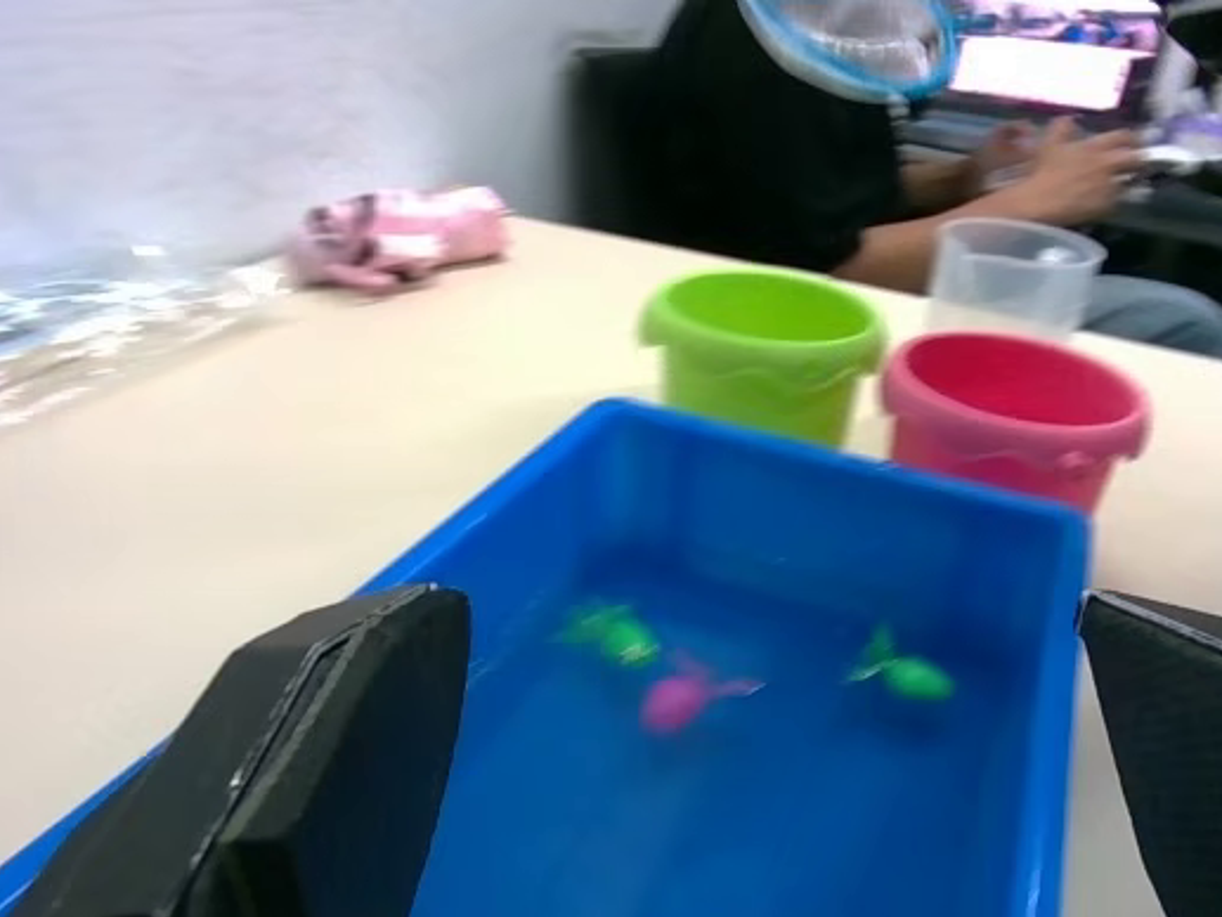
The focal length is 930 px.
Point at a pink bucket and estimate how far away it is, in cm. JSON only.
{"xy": [1060, 402], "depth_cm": 44.6}
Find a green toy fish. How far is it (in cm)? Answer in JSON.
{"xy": [918, 679], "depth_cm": 34.5}
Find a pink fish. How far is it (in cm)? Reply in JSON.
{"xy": [674, 698], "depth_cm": 32.9}
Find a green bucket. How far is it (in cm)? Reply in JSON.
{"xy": [769, 353], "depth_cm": 40.6}
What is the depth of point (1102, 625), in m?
0.093
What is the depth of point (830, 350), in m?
0.414
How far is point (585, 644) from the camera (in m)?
0.350
